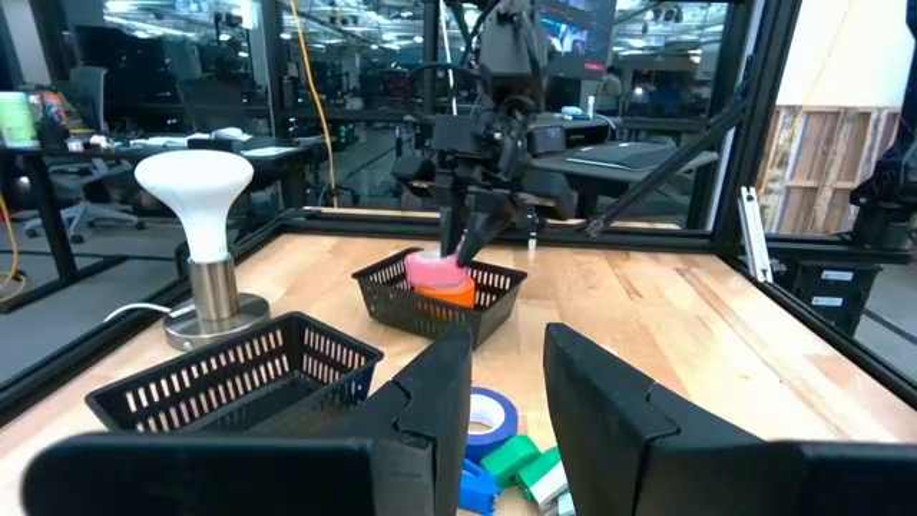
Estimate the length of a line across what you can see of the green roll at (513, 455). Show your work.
Physical size ~ 3.4 cm
Edges: (493, 474), (530, 440)
Size in the image = sqrt((530 - 493)**2 + (474 - 440)**2) = 50 px
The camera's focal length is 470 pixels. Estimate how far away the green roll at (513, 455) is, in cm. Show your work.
Depth = focal length * physical size / size in the image = 470 * 3.4 / 50 = 32.0 cm
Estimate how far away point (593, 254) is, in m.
0.74
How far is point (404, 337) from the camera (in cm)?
48.0
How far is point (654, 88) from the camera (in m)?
3.18
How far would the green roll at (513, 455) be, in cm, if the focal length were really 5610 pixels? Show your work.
Depth = focal length * physical size / size in the image = 5610 * 3.4 / 50 = 381.5 cm
